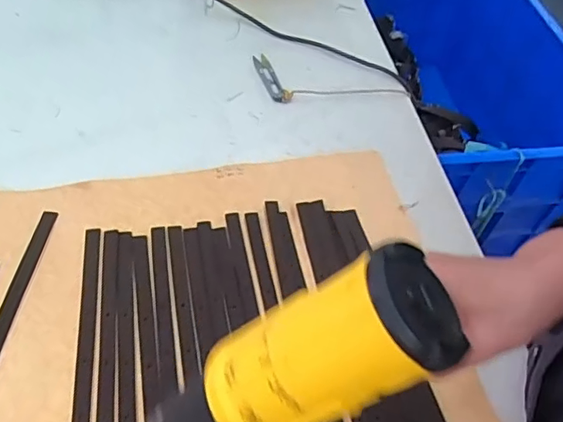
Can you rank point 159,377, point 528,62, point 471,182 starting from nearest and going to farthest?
point 159,377 → point 471,182 → point 528,62

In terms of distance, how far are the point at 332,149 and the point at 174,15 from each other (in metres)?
0.356

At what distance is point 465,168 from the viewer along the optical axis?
102.3cm

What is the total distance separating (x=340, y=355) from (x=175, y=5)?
720 millimetres

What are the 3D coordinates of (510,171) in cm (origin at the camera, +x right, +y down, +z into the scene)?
(45.6, -7.9, 105.0)

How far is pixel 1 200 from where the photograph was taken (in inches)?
22.41

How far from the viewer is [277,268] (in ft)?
1.858

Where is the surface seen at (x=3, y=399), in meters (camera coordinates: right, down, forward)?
(-0.248, 0.168, 0.456)

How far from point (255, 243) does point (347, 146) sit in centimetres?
19.6

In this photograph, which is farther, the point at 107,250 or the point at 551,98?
the point at 551,98

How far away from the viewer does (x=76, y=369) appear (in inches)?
18.87

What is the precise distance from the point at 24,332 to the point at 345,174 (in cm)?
38.9

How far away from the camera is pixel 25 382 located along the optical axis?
0.467 m

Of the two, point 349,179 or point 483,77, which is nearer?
point 349,179

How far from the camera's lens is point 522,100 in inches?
60.51

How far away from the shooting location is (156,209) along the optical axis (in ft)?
1.943

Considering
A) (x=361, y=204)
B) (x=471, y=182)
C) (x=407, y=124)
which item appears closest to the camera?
(x=361, y=204)

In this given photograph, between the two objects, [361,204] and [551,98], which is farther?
[551,98]

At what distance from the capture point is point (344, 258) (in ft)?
1.865

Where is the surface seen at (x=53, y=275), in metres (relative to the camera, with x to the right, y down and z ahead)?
(-0.236, 0.067, 0.533)

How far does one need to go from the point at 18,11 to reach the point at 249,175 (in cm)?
47.2

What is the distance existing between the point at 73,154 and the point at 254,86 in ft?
0.835

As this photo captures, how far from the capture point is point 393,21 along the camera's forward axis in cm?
151.8
